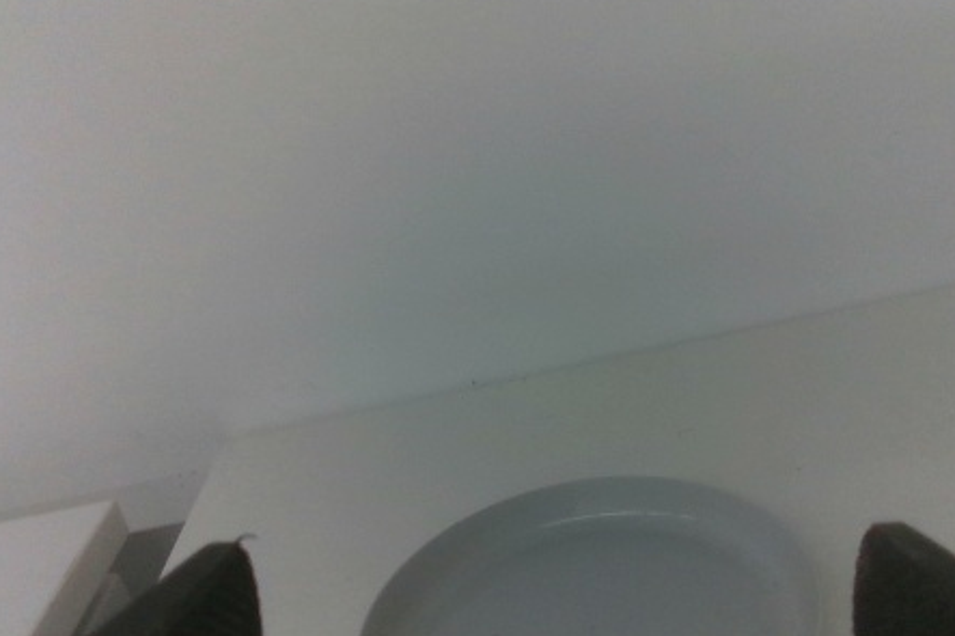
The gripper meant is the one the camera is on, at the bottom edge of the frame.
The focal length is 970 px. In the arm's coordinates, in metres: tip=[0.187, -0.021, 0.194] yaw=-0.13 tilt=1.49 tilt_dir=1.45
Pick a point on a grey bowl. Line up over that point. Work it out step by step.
Grey bowl: pixel (589, 613)
Going straight down, the gripper lands: below the image
Error right in the image ~ -0.010 m
Error up in the image ~ 0.237 m
Image right, in the arm's axes = (cos(yaw), sin(yaw)) = (cos(-0.13), sin(-0.13)) = (0.992, -0.130)
Image up, in the arm's axes = (-sin(yaw), cos(yaw)) = (0.130, 0.992)
Move = error right * image right + error up * image up = -0.010 * (0.992, -0.130) + 0.237 * (0.130, 0.992) = (0.021, 0.236) m
Goal = tip + move = (0.187, -0.021) + (0.021, 0.236) = (0.208, 0.215) m
Distance to move = sqrt(0.021**2 + 0.236**2) = 0.237 m
Lined up already (within 0.02 m)? 0.237 >= 0.02, so no
